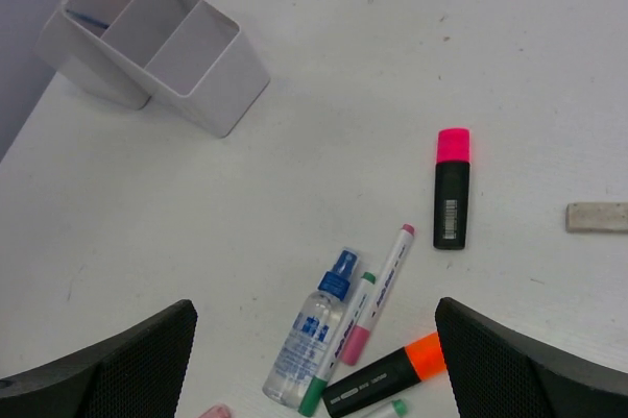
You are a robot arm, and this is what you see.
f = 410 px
Would a 0.2m advance of the TCP along its approach vector fall short of the tan eraser?
=> no
Would a 0.1m advance of the TCP along its approach vector fall short of the green-ended marker at (337, 345)?
=> no
Would a 0.04m advance of the TCP along its approach vector fall short of the pink-ended marker at (376, 296)?
=> yes
Would a 0.26m advance of the TCP along its approach vector fall short of the pink highlighter at (452, 188)?
=> no
Would a 0.6m advance of the TCP along its approach vector fall short of the organiser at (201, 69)?
=> no
Would a 0.06m advance of the TCP along its approach vector fall short of the orange highlighter at (384, 376)?
=> no
What lateral offset separates the pink-ended marker at (376, 296) from the gripper's fingertips in m? Answer in a sentence.
=> For the fingers to line up with the pink-ended marker at (376, 296), the hand should shift 0.046m right.
